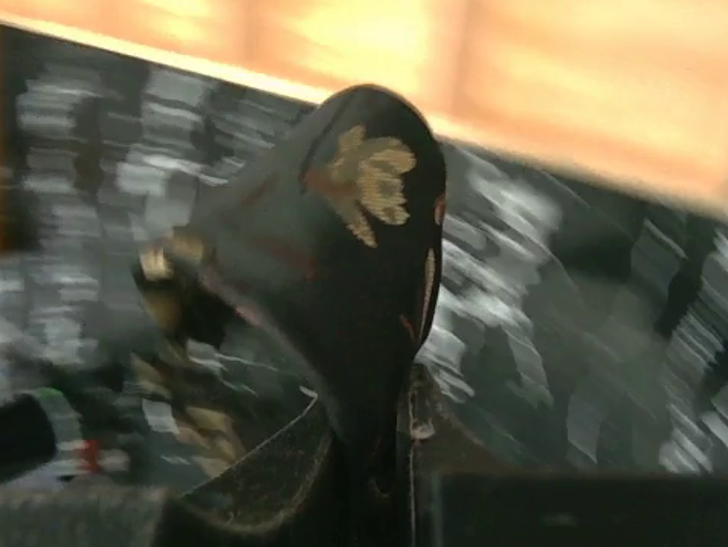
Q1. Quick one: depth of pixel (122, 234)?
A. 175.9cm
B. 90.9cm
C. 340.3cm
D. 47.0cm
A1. D. 47.0cm

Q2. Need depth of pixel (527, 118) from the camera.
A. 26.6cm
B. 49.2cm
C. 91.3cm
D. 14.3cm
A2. A. 26.6cm

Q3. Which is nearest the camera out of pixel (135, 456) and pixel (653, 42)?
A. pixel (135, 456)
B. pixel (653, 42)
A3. B. pixel (653, 42)

